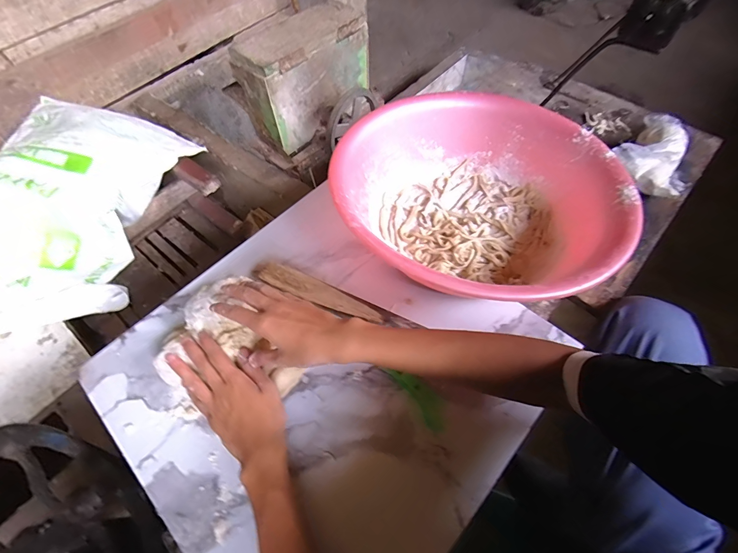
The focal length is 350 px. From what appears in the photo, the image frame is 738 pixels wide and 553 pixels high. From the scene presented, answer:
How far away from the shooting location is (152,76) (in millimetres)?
1302

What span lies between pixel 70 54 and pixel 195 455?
53.41 inches

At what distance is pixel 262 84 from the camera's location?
801mm

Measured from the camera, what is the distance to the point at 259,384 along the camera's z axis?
1.390 ft

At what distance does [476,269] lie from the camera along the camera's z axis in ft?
1.710

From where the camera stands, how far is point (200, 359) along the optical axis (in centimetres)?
43.4

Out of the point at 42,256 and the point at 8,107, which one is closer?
the point at 42,256

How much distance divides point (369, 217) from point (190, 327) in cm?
30.5

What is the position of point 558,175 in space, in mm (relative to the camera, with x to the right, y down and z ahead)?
(318, -170, 586)

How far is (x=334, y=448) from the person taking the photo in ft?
1.367

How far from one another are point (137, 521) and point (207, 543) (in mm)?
194

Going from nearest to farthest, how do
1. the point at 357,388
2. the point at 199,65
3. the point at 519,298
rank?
1. the point at 519,298
2. the point at 357,388
3. the point at 199,65

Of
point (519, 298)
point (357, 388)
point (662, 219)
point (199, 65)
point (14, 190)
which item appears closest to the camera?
point (519, 298)

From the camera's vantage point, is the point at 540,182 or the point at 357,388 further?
the point at 540,182

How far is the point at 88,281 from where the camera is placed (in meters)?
0.722

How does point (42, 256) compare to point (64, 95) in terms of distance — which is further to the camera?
point (64, 95)

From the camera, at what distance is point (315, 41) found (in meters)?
0.834

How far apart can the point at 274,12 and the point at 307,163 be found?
1150 millimetres

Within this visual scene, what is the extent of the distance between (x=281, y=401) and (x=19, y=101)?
51.49 inches

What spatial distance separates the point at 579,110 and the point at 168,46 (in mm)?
1416

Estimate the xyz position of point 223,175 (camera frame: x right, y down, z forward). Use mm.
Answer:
(-467, -323, 1117)

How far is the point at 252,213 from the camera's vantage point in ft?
3.562

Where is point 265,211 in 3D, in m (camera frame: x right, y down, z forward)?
(-0.327, -0.204, 1.098)
